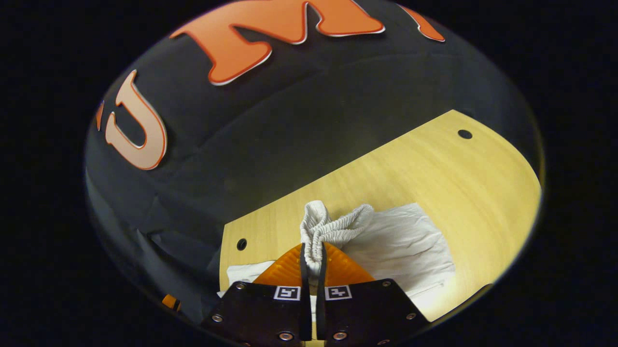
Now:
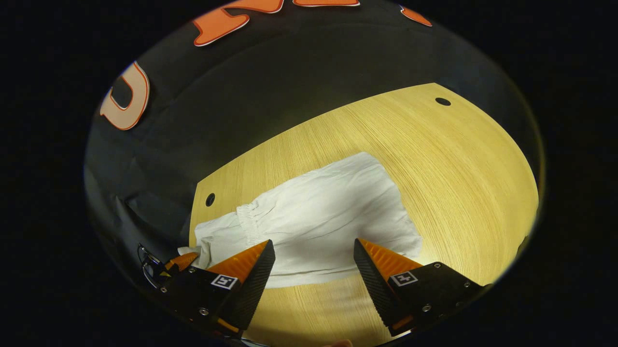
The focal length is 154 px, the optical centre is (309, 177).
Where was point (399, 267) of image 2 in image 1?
on the gripper
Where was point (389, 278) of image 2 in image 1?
on the gripper
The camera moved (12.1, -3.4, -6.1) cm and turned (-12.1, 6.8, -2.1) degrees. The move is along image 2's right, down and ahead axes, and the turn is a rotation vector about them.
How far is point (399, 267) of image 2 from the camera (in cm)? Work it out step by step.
Match in image 1: it moves with the camera, so can't triangulate
Estimated depth ≈ 8.1 cm
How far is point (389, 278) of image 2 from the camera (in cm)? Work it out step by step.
Match in image 1: it moves with the camera, so can't triangulate
Estimated depth ≈ 6.8 cm
